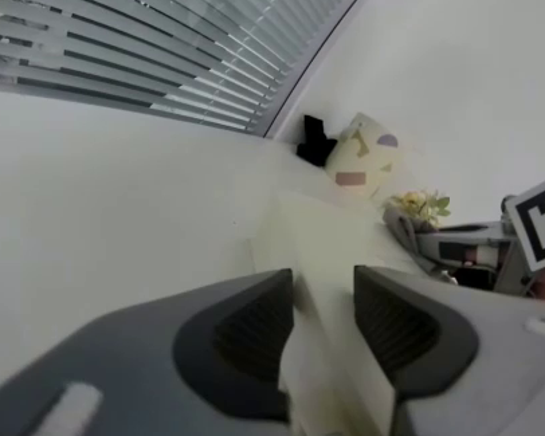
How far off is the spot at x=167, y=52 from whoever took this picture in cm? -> About 24 centimeters.
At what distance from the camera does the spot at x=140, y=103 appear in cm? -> It's about 28 centimeters away.
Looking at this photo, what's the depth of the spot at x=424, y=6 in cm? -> Estimated at 32 centimeters.
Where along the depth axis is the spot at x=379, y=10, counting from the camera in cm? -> 31 centimeters or so.
